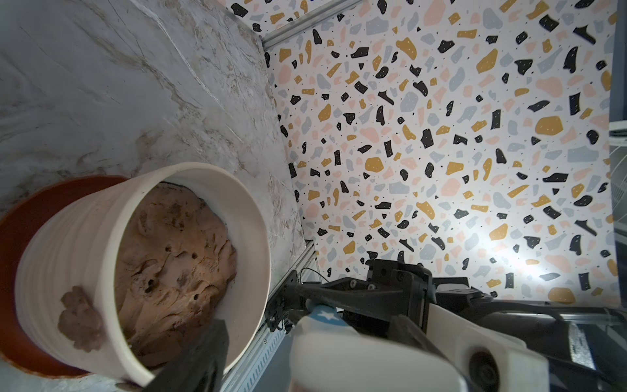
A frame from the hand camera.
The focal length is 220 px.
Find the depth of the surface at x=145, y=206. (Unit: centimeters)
I'd say 22.7 cm.
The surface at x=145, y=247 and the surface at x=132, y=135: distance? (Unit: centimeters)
Looks like 20.1 cm.
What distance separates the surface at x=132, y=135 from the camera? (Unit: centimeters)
Maybe 32.8 cm.
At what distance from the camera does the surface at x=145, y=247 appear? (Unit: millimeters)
About 220 mm from the camera.
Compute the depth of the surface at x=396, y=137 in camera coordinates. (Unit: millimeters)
Looks like 740 mm.
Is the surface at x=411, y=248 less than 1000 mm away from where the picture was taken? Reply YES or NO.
YES
